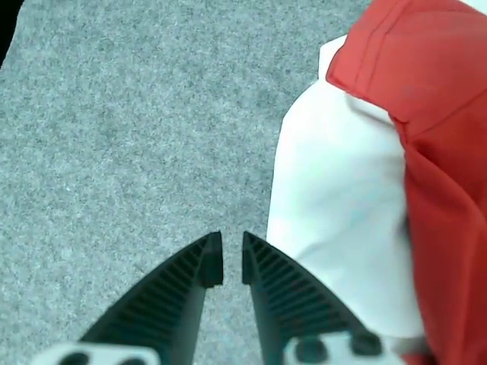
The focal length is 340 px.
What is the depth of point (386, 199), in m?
0.154
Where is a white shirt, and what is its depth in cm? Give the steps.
Pixel: (342, 229)
Edge pixels: (270, 201), (404, 187)
Span in pixels = √((404 - 270)² + (201 - 187)²) = 135 px
Real span ≈ 6.5 cm
Distance from the camera = focal length · real span / span in pixels = 340 · 6.5 / 135 = 16.4 cm
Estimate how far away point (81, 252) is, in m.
0.244
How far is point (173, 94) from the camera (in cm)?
22.8
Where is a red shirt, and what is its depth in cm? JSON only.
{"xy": [426, 91], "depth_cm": 14.3}
